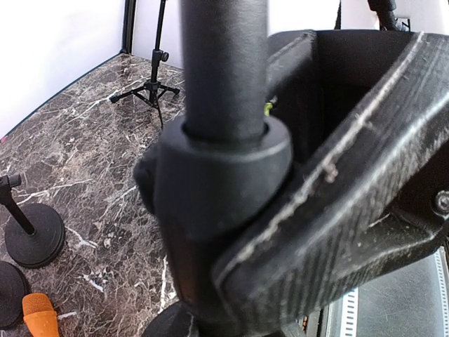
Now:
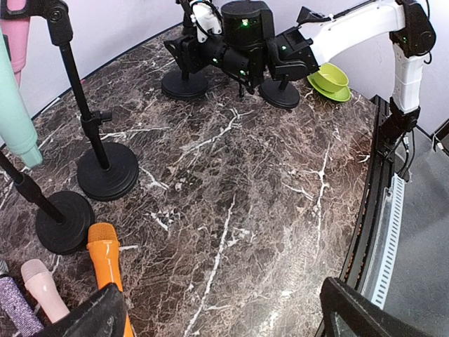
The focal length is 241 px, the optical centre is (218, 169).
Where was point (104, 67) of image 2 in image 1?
[26, 121]
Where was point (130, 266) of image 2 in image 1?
[72, 334]
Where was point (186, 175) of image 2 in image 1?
[113, 229]
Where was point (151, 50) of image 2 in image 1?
[71, 96]
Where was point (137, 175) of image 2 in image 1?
[63, 236]
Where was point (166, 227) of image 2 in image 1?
[101, 289]
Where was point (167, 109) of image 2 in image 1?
[88, 159]
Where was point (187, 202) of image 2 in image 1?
[119, 258]
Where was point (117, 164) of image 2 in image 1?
[42, 227]
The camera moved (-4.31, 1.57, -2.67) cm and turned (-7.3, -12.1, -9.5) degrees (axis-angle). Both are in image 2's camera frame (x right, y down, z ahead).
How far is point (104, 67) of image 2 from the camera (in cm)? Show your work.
In image 1: (26, 121)
Lens distortion: too large to triangulate
Depth ≈ 54.4 cm
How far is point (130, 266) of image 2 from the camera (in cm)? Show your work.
In image 1: (72, 334)
Lens distortion: too large to triangulate
Depth ≈ 32.5 cm
